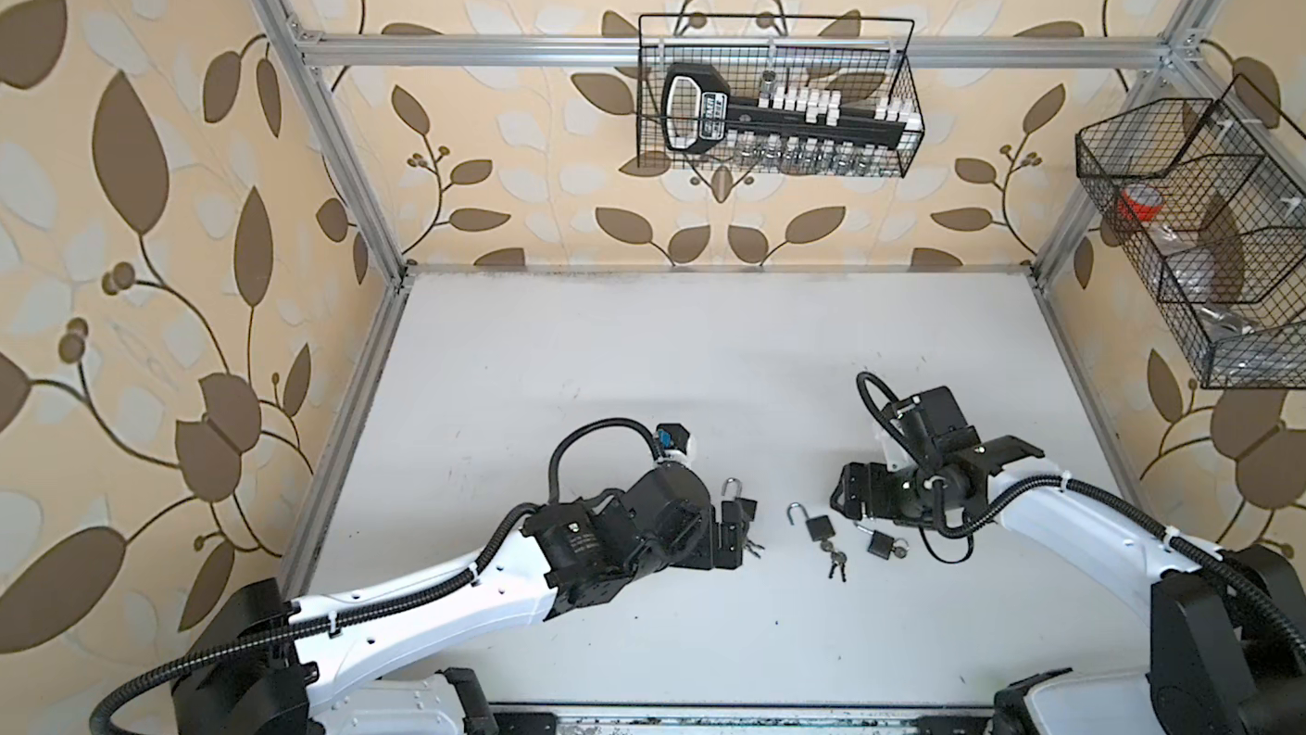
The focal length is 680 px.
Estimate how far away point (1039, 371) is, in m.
1.100
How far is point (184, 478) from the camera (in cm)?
75.7
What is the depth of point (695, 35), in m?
0.933
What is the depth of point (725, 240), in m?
1.222
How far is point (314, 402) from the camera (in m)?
1.030
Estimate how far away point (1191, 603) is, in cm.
43.2
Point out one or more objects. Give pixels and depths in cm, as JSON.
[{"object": "small black padlock", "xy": [820, 527], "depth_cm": 91.6}, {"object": "black socket holder tool", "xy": [803, 128], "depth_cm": 83.3}, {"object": "red item in basket", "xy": [1138, 202], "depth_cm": 89.6}, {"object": "aluminium frame horizontal bar", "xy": [316, 51], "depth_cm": 92.9}]
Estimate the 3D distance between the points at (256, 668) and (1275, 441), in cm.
104.5
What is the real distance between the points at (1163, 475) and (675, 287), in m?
0.797
